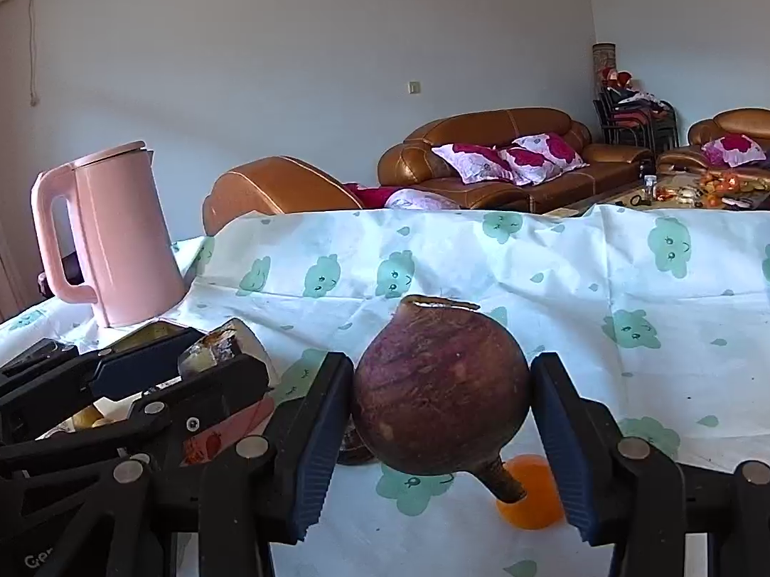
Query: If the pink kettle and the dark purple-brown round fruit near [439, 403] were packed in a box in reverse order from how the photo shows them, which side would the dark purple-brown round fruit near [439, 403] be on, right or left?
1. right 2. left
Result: 2
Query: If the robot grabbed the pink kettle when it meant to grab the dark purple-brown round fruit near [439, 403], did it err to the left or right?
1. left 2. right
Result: 1
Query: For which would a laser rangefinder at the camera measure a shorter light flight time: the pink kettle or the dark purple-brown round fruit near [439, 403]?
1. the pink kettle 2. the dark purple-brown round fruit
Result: 2
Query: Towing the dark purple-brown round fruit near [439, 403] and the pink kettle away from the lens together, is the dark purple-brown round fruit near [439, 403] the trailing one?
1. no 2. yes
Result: 2
